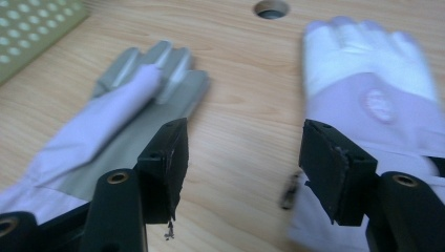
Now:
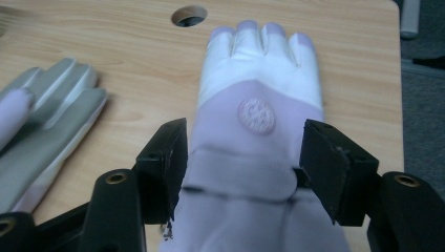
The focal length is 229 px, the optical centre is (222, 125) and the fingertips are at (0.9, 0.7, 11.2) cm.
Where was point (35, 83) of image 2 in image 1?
[137, 62]
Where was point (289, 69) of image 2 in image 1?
[401, 65]
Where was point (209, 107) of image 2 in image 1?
[328, 95]
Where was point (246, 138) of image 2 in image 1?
[372, 126]
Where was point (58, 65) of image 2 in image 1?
[156, 47]
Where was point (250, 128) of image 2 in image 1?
[375, 117]
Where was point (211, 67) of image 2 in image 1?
[319, 58]
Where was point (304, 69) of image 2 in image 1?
[416, 66]
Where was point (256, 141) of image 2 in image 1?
[383, 129]
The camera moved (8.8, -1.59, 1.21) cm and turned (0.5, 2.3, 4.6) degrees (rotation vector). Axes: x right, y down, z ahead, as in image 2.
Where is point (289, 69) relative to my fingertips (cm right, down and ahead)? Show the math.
Match in image 1: (401, 65)
Lens distortion: small
With the camera's turn undone = (401, 65) rotated by (-0.5, -2.3, -4.6) degrees = (381, 56)
Shift in x = 381 − 289 = 92 px
Pixels from centre = 381 − 222 = 159 px
Depth = (focal length × move right − pixels from centre × move ahead) ÷ shift = (229 × 8.8 − 159 × 1.21) ÷ 92 = (2015.2 − 192.39) ÷ 92 = 1822.81 ÷ 92 = 19.8 cm
Right of the camera = (x − centre x) × depth ÷ focal length = (289 − 222) × 19.8 ÷ 229 = 5.8 cm
Down from the camera = (y − centre y) × depth ÷ focal length = (69 − 125) × 19.8 ÷ 229 = -4.8 cm
From the fingertips = (right, down, depth) − fingertips = (5.8, -4.8, 19.8) − (0.9, 0.7, 11.2) = (4.9, -5.5, 8.6) cm
Between the fingers? no
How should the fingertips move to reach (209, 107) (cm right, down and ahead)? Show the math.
Match in image 1: (328, 95)
Lens distortion: small
With the camera's turn undone = (328, 95) rotated by (-0.5, -2.3, -4.6) degrees = (314, 90)
Shift in x = 314 − 209 = 105 px
Pixels from centre = 314 − 222 = 92 px
Depth = (focal length × move right − pixels from centre × move ahead) ÷ shift = (229 × 8.8 − 92 × 1.21) ÷ 105 = (2015.2 − 111.32) ÷ 105 = 1903.88 ÷ 105 = 18.1 cm
Right of the camera = (x − centre x) × depth ÷ focal length = (209 − 222) × 18.1 ÷ 229 = -1.0 cm
Down from the camera = (y − centre y) × depth ÷ focal length = (107 − 125) × 18.1 ÷ 229 = -1.4 cm
From the fingertips = (right, down, depth) − fingertips = (-1.0, -1.4, 18.1) − (0.9, 0.7, 11.2) = (-1.9, -2.1, 6.9) cm
Between the fingers? no
